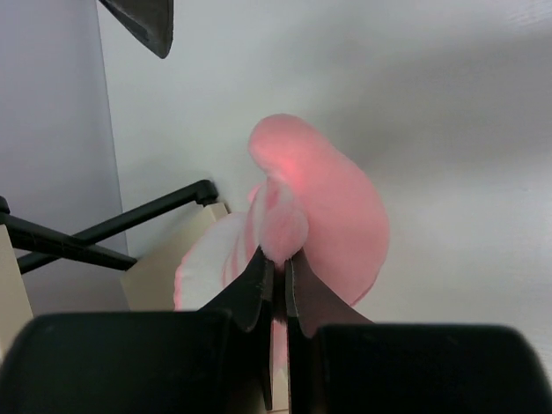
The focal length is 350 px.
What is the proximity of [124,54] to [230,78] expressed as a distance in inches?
8.88

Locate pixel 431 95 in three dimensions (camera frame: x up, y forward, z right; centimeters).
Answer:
(8.4, 25.8, 11.8)

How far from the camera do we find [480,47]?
0.24 metres

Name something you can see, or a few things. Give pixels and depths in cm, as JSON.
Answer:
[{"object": "pale pink toy", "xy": [331, 203], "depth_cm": 15.6}, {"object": "bottom board", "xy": [155, 265], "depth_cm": 45.7}]

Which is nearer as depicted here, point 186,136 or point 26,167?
point 186,136

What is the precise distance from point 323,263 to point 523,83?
0.19m

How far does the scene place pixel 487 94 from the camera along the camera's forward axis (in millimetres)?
236

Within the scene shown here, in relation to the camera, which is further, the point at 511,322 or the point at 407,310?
the point at 407,310

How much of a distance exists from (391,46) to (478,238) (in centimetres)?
16.2

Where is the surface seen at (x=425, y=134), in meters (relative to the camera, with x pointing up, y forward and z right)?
(0.056, 0.263, 0.115)

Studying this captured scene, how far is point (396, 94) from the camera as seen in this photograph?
27.3cm

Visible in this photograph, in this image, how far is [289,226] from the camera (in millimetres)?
128

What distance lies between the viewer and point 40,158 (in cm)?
49.3

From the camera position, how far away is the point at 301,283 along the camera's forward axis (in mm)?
97

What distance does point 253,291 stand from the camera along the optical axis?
92mm

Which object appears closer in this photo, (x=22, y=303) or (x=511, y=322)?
(x=22, y=303)

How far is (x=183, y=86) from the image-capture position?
1.399 feet

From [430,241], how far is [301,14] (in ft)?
0.76
